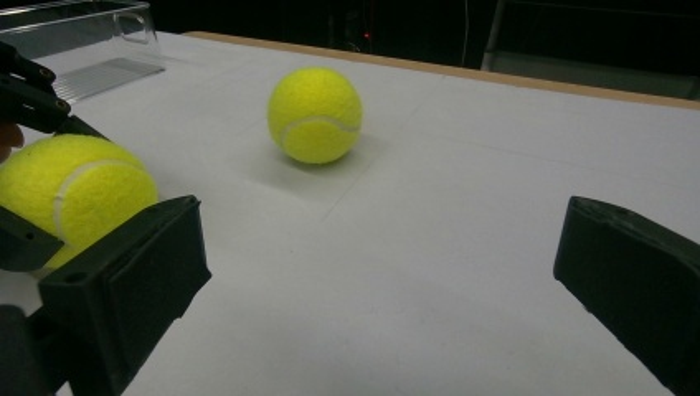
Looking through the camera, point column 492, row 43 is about 144.9 cm away.
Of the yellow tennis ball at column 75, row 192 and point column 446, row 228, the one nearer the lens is the yellow tennis ball at column 75, row 192.
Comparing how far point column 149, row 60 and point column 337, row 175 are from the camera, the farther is point column 149, row 60.
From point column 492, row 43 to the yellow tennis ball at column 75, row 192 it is 160.5 cm.
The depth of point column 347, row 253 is 19.3 cm.
